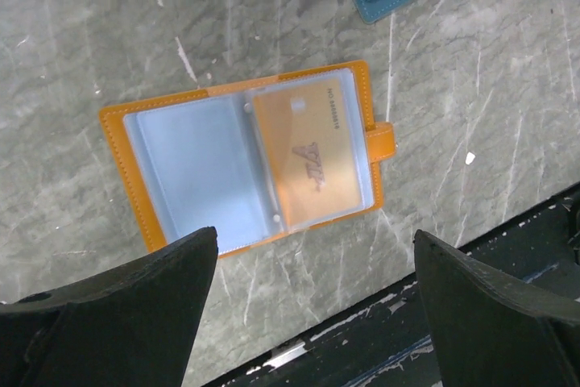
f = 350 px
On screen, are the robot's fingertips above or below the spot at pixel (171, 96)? below
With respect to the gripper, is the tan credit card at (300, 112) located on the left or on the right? left
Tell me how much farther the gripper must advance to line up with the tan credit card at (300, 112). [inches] about 3.6 inches
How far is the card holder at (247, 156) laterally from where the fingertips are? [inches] left: 1.7 inches
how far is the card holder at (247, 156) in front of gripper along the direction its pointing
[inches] about 2.8 inches
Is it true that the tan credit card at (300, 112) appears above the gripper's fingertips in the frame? yes
